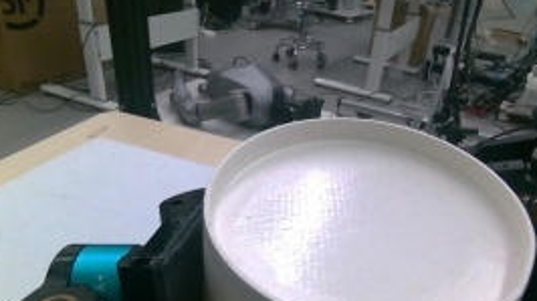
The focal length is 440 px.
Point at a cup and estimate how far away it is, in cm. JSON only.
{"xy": [362, 225], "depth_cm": 8.5}
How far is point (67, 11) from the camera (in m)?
2.206
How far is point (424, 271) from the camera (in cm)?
7.8
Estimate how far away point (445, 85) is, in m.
1.662
